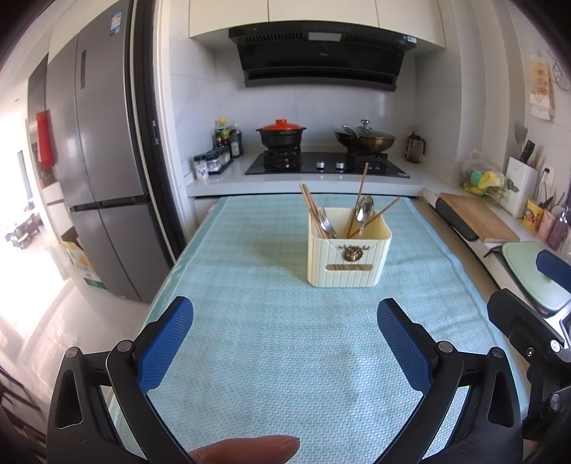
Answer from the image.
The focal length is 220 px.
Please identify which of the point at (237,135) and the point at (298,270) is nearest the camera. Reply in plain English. The point at (298,270) is nearer.
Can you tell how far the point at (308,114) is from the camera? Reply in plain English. Approximately 1171 mm.
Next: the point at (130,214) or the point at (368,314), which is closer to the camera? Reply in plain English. Pretty sure it's the point at (368,314).
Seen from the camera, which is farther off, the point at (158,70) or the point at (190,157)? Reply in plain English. Farther: the point at (190,157)
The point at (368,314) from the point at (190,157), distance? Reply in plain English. Best guess: 920 mm.
